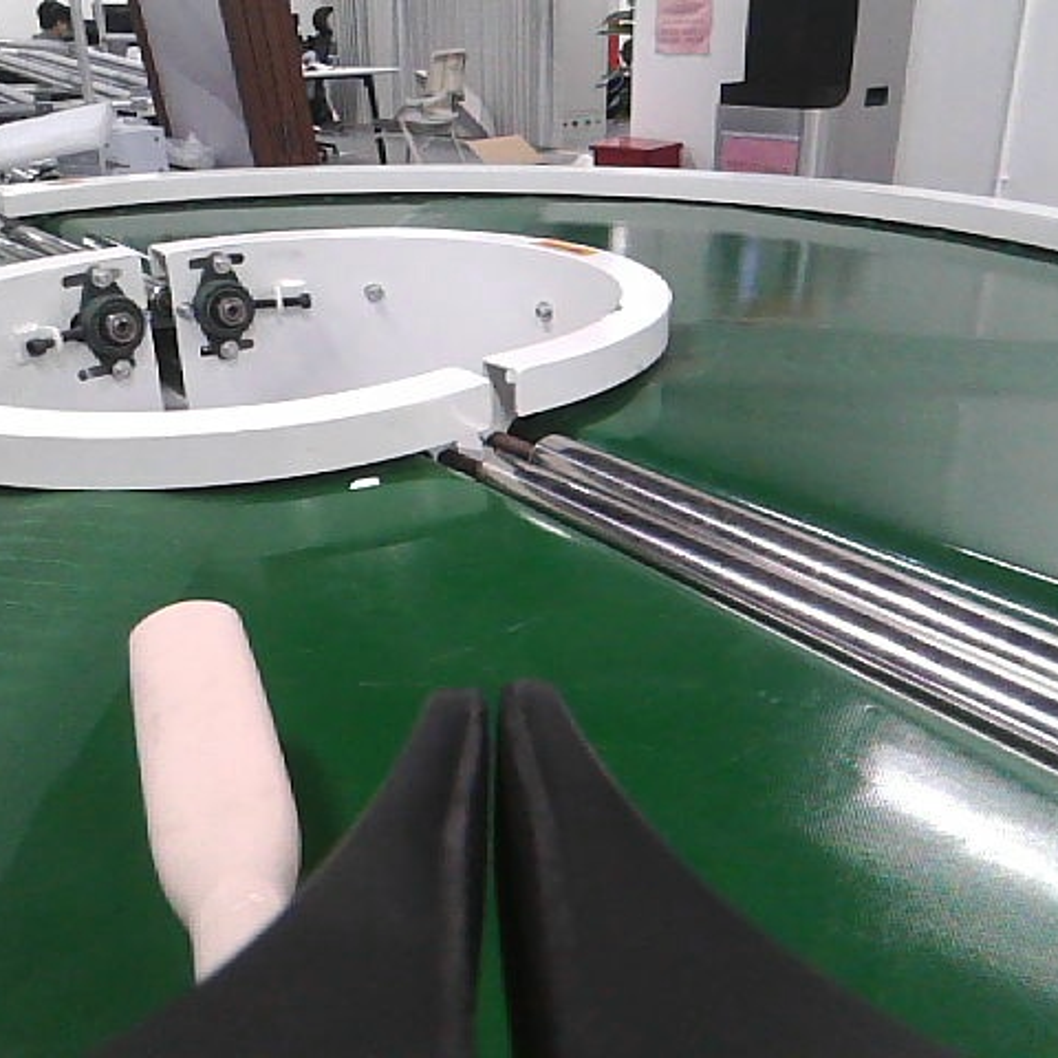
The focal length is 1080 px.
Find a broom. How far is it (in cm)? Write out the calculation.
Location: (212, 772)
Endpoints: (145, 800), (287, 771)
Apparent size = √((287 − 145)² + (800 − 771)²) = 145 px
Actual size ≈ 3.9 cm
Distance = focal length × actual size / apparent size = 1080 × 3.9 / 145 = 29.0 cm
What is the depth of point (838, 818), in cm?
35.5
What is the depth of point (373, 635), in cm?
46.7
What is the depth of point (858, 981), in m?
0.296
